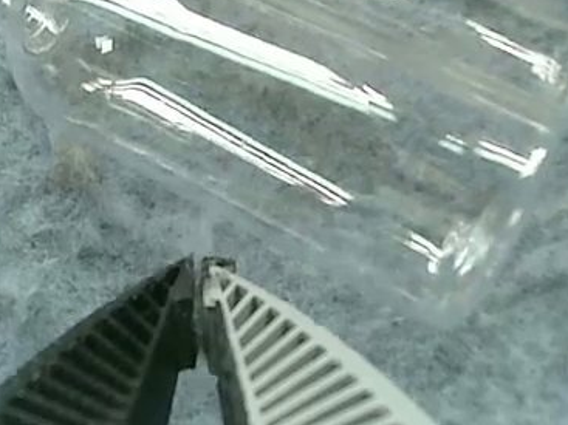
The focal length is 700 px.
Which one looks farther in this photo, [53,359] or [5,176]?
[5,176]

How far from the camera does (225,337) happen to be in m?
0.113

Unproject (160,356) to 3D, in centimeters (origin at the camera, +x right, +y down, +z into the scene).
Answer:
(-2.0, 2.3, 11.0)

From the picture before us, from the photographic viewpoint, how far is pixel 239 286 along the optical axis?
12.2 centimetres

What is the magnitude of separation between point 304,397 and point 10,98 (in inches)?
3.82

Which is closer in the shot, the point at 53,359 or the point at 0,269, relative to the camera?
the point at 53,359

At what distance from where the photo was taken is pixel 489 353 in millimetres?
139

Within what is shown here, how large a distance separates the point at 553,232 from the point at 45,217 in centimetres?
10.3

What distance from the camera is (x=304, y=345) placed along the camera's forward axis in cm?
10.7

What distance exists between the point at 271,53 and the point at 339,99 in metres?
0.018

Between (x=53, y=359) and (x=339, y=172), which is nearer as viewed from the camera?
(x=53, y=359)

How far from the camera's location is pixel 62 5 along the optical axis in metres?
0.150

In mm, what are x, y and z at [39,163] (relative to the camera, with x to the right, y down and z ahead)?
(-53, -11, 148)

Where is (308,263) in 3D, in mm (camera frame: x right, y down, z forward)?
(5, 10, 143)

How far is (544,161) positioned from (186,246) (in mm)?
73

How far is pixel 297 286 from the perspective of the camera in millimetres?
142

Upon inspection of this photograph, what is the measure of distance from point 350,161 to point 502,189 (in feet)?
0.097

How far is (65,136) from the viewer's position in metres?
0.148

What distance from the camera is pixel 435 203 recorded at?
0.466 ft

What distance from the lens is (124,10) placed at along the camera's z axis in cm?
14.9

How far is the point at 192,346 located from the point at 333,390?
0.121 ft
